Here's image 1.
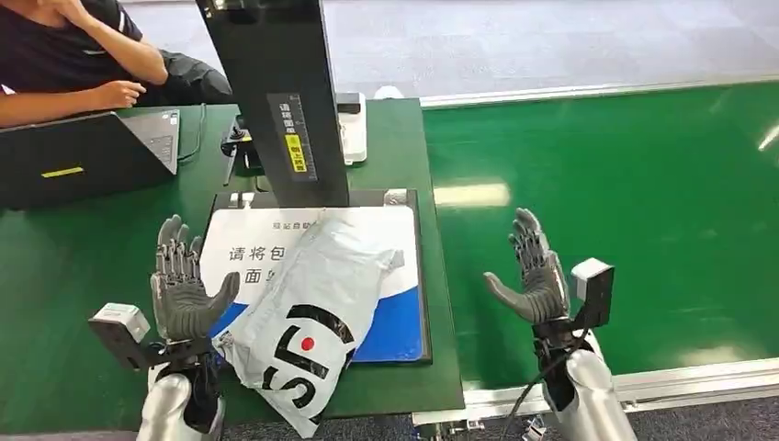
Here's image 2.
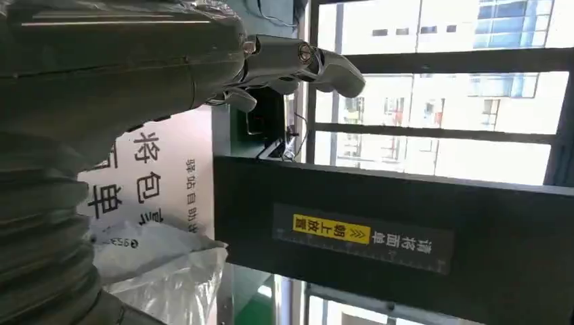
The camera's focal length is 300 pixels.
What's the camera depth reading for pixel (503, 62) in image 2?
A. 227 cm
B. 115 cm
A. 227 cm
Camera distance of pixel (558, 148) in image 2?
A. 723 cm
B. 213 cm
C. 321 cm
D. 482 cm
B. 213 cm
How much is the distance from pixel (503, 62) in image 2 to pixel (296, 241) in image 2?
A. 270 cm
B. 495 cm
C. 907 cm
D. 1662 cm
A. 270 cm
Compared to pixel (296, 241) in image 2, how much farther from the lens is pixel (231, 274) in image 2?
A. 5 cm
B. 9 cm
B. 9 cm
